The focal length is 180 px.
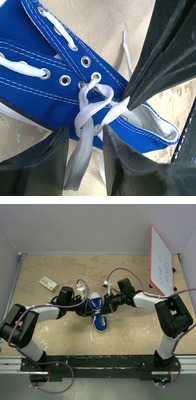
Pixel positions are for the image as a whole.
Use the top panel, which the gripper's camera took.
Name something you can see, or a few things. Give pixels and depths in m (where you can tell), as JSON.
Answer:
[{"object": "shoe", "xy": [20, 90], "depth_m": 0.130}, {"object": "lace strand", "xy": [82, 151]}]

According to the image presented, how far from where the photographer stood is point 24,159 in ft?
0.244

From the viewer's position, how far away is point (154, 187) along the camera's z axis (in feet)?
0.125

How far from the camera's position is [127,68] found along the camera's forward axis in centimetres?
25.5

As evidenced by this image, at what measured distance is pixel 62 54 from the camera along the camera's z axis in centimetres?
13.4

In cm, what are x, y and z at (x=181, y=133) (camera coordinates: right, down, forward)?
(16.4, 7.0, 34.8)

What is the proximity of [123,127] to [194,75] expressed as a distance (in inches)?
3.17

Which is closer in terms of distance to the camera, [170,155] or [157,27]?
[157,27]

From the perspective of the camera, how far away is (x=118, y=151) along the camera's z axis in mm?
87

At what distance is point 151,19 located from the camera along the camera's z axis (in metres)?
0.119

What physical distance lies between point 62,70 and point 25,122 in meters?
0.054

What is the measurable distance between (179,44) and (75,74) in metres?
0.078

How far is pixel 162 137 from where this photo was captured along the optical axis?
18.6 centimetres

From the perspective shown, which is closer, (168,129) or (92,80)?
(92,80)

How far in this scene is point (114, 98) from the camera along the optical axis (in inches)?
6.28

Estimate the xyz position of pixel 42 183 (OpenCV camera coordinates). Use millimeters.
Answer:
(-23, 36, 72)

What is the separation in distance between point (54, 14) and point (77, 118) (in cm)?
12.1

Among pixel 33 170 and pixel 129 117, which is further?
pixel 129 117
